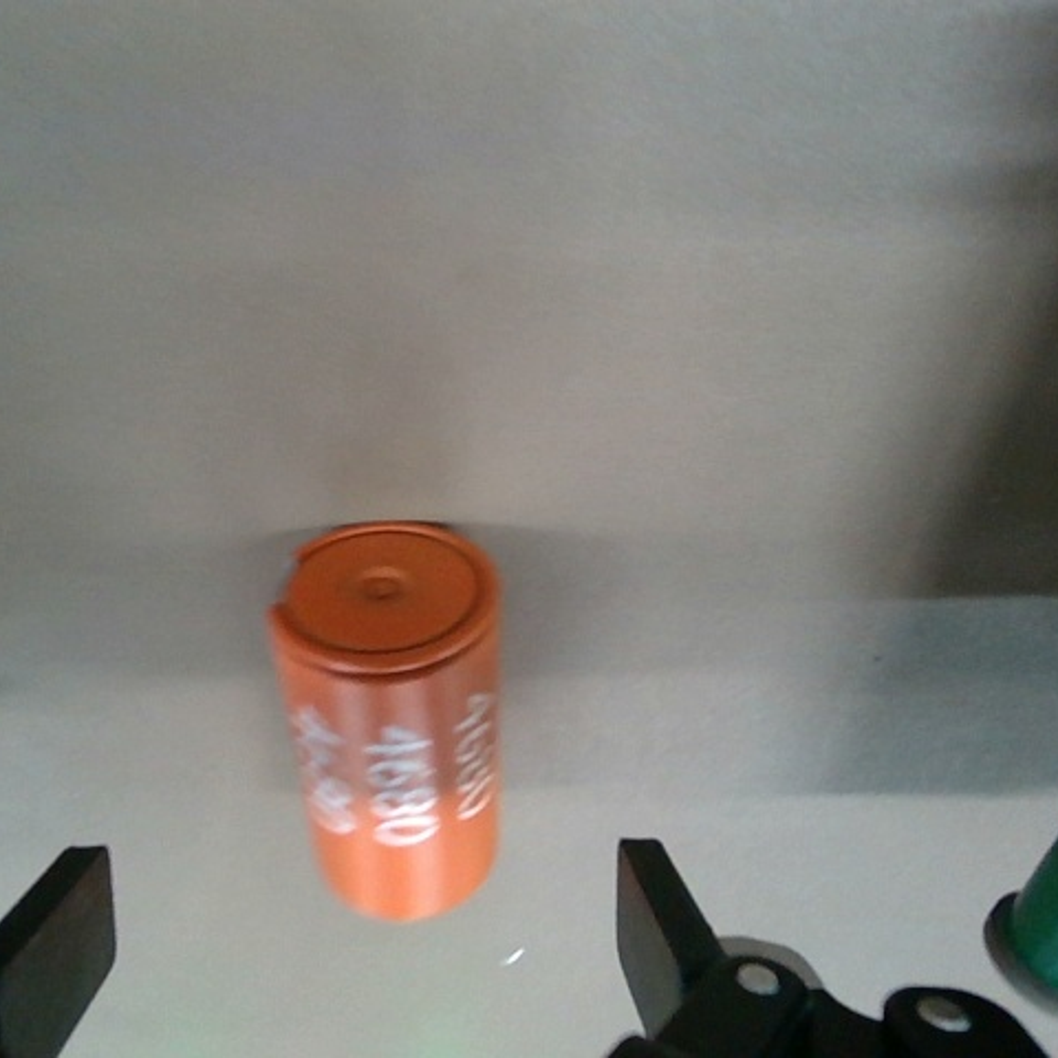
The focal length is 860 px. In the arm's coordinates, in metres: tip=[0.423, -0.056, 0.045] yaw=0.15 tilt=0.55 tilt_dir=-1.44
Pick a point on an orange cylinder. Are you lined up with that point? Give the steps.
Orange cylinder: at (384, 618)
Going straight down, the gripper lands at: (372, 820)
Error right in the image ≈ 0.003 m
Error up in the image ≈ 0.040 m
Image right, in the arm's axes = (cos(yaw), sin(yaw)) = (cos(0.15), sin(0.15)) = (0.989, 0.149)
Image up, in the arm's axes = (-sin(yaw), cos(yaw)) = (-0.149, 0.989)
Move = error right * image right + error up * image up = 0.003 * (0.989, 0.149) + 0.040 * (-0.149, 0.989) = (-0.003, 0.040) m
New position = tip + move = (0.423, -0.056) + (-0.003, 0.040) = (0.420, -0.016) m
Distance to move = sqrt((-0.003)^2 + 0.040^2) = 0.040 m
Lined up (within 0.02 m)? 0.040 >= 0.02, so no
